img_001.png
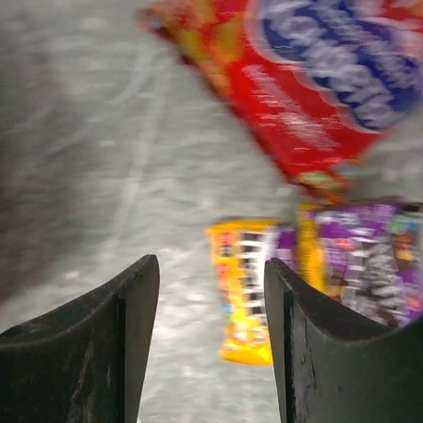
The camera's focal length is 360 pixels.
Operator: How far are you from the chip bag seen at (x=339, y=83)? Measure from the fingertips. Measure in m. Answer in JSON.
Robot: {"value_m": 0.133}
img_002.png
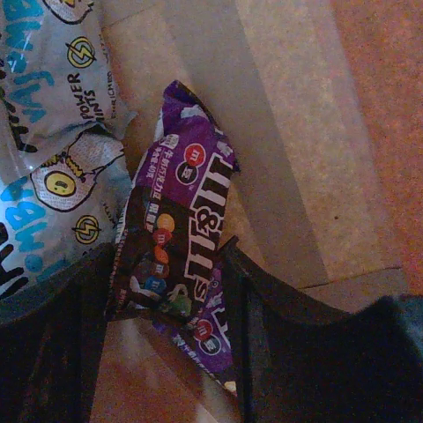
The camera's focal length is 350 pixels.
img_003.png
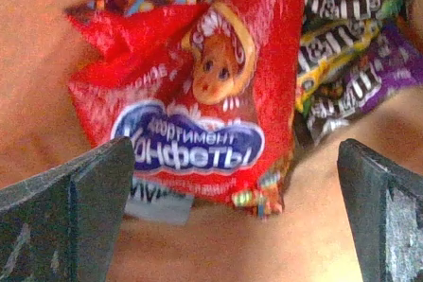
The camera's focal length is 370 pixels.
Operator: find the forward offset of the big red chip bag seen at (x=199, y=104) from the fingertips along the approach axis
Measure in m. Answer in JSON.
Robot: {"value_m": 0.070}
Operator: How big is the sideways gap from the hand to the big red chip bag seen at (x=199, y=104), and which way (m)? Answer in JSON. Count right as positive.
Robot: {"right_m": -0.029}
